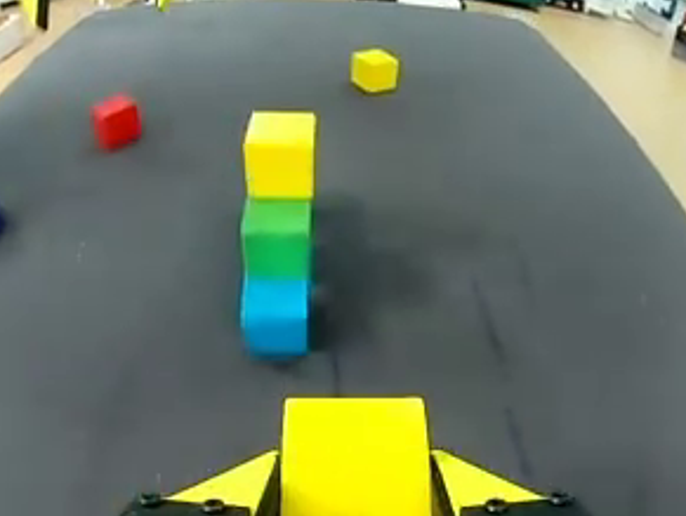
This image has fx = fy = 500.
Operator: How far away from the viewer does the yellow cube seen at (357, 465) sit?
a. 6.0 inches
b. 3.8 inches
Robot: b
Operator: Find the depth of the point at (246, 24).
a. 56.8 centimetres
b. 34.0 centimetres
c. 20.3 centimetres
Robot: a
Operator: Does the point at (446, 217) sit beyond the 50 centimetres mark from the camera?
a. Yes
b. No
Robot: b
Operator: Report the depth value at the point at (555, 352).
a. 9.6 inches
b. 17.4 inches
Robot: a
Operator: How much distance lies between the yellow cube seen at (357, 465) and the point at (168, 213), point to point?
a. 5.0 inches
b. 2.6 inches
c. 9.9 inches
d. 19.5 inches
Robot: c
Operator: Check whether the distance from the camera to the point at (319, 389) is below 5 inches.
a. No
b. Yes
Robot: a
